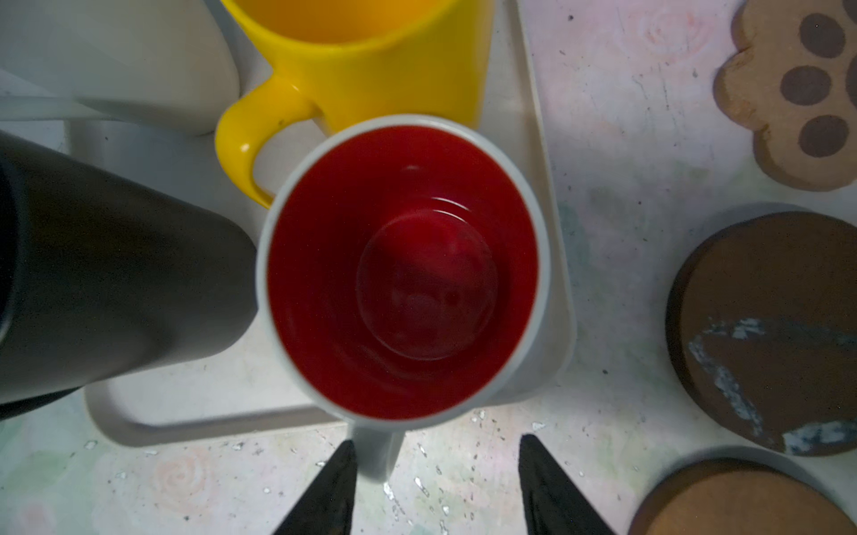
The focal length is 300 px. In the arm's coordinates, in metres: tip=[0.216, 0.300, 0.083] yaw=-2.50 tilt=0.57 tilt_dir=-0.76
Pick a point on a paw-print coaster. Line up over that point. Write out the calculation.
Paw-print coaster: pixel (787, 84)
Going straight down, the gripper lands at: (446, 388)
Error right in the picture ≈ 0.177 m
Error up in the picture ≈ 0.152 m
Picture right, in the arm's axes = (cos(yaw), sin(yaw)) = (cos(-2.50), sin(-2.50)) = (-0.801, -0.598)
Picture up, in the arm's axes = (-sin(yaw), cos(yaw)) = (0.598, -0.801)
Move = error right × picture right + error up × picture up = 0.177 × (-0.801, -0.598) + 0.152 × (0.598, -0.801) = (-0.051, -0.228) m
Goal = tip + move = (0.216, 0.300) + (-0.051, -0.228) = (0.165, 0.072) m
Length of the move = √((-0.051)² + (-0.228)²) = 0.234 m
Lined up before moving (within 0.02 m)? 0.234 ≥ 0.02, so no
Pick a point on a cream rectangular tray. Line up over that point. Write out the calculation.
Cream rectangular tray: pixel (224, 394)
Going straight down, the gripper lands at: (446, 388)
Error right in the picture ≈ -0.130 m
Error up in the picture ≈ -0.008 m
Picture right, in the arm's axes = (cos(yaw), sin(yaw)) = (cos(-2.50), sin(-2.50)) = (-0.801, -0.598)
Picture up, in the arm's axes = (-sin(yaw), cos(yaw)) = (0.598, -0.801)
Move = error right × picture right + error up × picture up = -0.130 × (-0.801, -0.598) + (-0.008) × (0.598, -0.801) = (0.099, 0.084) m
Goal = tip + move = (0.216, 0.300) + (0.099, 0.084) = (0.315, 0.384) m
Length of the move = √(0.099² + 0.084²) = 0.130 m
Lined up before moving (within 0.02 m)? 0.130 ≥ 0.02, so no
